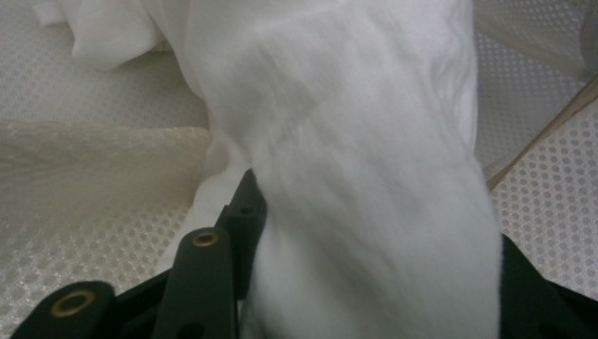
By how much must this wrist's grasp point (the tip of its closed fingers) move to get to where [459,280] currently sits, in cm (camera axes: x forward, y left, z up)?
(-5.4, -2.2, -1.4)

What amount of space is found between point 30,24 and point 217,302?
18.2 centimetres

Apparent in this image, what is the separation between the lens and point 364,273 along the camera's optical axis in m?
0.06

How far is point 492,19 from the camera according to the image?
0.750ft

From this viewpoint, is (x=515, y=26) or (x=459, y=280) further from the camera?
(x=515, y=26)

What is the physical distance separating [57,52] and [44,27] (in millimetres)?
20

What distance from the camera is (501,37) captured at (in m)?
0.22

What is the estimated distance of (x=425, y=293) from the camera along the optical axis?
6.0cm

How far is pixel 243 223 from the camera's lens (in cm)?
7.6

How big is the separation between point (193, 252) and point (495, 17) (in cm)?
27.1

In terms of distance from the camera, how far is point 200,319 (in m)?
0.05

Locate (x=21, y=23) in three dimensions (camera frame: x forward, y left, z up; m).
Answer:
(0.152, 0.138, 0.073)

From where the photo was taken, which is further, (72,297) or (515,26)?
(515,26)

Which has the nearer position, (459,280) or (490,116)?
(459,280)

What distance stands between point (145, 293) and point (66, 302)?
1.4cm

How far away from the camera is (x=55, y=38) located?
15.3 centimetres

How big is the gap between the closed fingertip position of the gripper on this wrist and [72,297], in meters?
0.08

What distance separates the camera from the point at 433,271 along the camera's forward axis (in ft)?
0.20

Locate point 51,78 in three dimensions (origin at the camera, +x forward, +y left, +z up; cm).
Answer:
(14.6, 11.9, 4.4)

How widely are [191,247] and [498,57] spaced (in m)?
0.24

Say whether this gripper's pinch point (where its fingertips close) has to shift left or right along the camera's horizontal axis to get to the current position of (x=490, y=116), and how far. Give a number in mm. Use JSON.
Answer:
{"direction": "right", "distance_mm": 108}

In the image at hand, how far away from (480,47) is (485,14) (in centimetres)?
3.6

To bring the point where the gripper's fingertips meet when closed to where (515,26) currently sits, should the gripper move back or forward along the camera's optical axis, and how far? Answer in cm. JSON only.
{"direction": "forward", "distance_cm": 11.4}

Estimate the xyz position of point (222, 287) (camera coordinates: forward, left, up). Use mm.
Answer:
(60, 15, -23)

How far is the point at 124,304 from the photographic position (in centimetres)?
6.2
